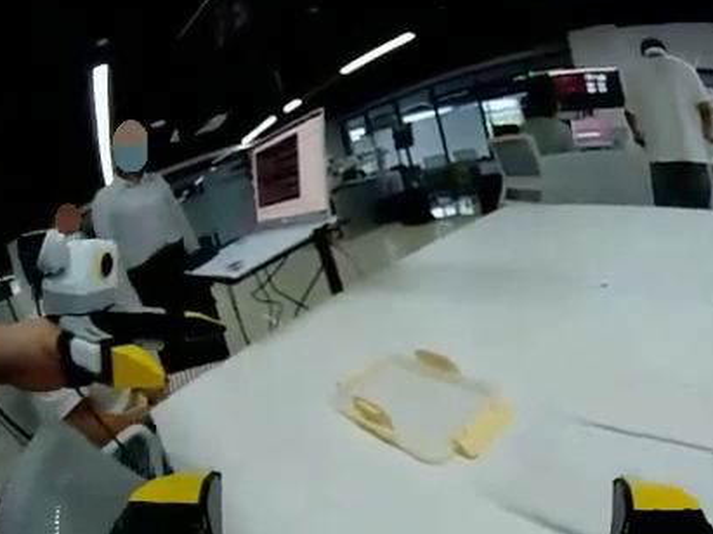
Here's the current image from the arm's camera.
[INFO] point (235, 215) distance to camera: 5.64 metres
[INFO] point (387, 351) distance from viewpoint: 0.49 metres
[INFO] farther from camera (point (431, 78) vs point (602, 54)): point (431, 78)
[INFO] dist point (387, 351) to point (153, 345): 0.30 metres
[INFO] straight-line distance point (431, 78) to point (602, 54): 2.66 metres
